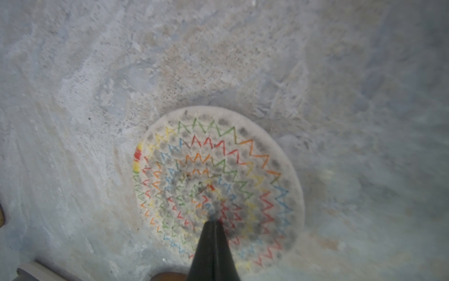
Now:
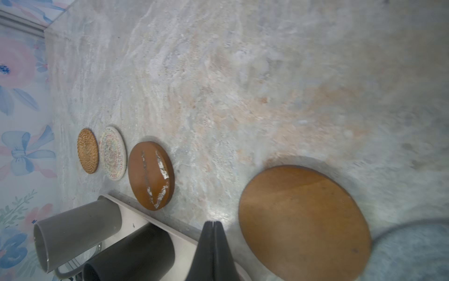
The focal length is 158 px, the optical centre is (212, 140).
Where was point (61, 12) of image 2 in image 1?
out of view
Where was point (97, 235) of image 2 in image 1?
out of view
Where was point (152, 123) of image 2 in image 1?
[91, 198]
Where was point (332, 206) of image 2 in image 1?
out of view
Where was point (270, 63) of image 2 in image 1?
[365, 187]
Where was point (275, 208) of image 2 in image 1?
out of view
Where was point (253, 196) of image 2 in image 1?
out of view
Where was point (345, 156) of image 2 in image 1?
out of view
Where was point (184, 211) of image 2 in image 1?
out of view
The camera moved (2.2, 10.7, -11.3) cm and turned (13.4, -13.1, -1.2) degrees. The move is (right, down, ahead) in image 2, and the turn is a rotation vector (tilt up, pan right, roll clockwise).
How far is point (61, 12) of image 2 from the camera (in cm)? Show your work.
Same point in image 1: out of view, so can't triangulate
Depth ≈ 45.6 cm
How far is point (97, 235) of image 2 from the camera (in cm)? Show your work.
Same point in image 1: out of view, so can't triangulate
Depth ≈ 30.0 cm
